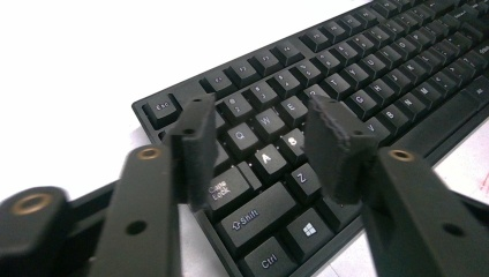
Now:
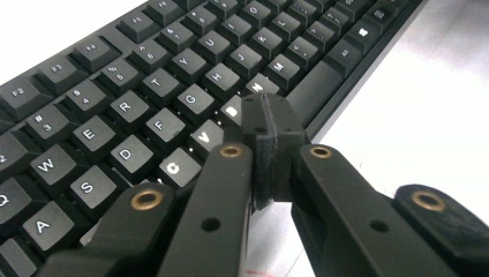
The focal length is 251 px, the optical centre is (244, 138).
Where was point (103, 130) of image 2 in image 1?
[300, 106]
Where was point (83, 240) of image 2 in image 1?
[293, 174]
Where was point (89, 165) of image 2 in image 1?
[288, 127]
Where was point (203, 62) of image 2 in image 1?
[367, 75]
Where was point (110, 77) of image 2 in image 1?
[301, 72]
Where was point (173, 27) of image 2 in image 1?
[343, 46]
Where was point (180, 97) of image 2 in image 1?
[352, 96]
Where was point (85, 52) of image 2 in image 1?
[283, 51]
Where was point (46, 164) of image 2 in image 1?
[265, 119]
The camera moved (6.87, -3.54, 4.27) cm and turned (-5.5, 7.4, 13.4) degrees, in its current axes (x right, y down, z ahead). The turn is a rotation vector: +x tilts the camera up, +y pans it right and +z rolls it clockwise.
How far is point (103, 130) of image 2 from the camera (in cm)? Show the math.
Same point in image 1: (300, 106)
Lens distortion: small
With the camera's turn undone = (300, 106) rotated by (5.5, -7.4, -13.4) degrees = (256, 74)
Parallax in x = 256 - 103 = 153 px
Pixels from centre = 256 - 244 = 12 px
Depth = (focal length * move right - pixels from centre * move ahead) / parallax = (251 * 6.87 - 12 * 4.27) / 153 = (1724.37 - 51.24) / 153 = 1673.13 / 153 = 10.9 cm
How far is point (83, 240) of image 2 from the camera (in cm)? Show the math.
Same point in image 1: (293, 174)
Lens distortion: small
With the camera's turn undone = (293, 174) rotated by (5.5, -7.4, -13.4) degrees = (264, 141)
Parallax in x = 264 - 83 = 181 px
Pixels from centre = 264 - 244 = 20 px
Depth = (focal length * move right - pixels from centre * move ahead) / parallax = (251 * 6.87 - 20 * 4.27) / 181 = (1724.37 - 85.4) / 181 = 1638.97 / 181 = 9.1 cm
